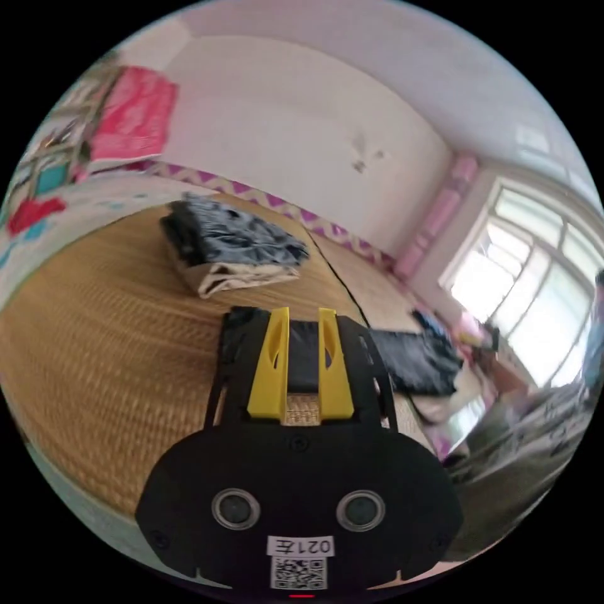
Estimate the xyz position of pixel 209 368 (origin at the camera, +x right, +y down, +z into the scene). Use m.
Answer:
(-0.172, 0.107, 0.288)

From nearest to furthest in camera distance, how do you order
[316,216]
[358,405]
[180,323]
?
[358,405], [180,323], [316,216]

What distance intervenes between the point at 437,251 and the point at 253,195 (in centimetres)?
272.3

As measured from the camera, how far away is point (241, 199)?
181.3cm

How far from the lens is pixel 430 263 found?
2.28 m

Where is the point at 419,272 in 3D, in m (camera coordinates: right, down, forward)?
(1.857, -0.586, 2.443)

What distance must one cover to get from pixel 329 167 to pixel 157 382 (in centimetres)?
253.9

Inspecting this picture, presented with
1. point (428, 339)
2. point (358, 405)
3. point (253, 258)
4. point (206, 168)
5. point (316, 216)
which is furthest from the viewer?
point (316, 216)

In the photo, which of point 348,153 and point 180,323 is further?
point 348,153

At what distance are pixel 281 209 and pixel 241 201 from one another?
0.54 m

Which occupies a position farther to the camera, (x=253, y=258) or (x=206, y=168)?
(x=206, y=168)

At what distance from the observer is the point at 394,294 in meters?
1.59

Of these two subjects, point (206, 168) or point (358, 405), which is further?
point (206, 168)

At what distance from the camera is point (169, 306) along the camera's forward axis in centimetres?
34.2

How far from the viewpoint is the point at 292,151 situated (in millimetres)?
1607

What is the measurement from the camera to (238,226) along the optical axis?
0.45 m

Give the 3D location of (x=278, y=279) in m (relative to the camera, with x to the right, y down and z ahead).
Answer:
(-0.092, -0.113, 0.646)

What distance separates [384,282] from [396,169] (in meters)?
1.75

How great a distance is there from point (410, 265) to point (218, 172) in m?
3.04

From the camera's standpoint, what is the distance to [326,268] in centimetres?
106.5

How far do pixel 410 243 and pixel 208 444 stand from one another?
3407 mm

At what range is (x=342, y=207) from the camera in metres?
2.18

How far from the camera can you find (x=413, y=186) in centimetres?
201.7
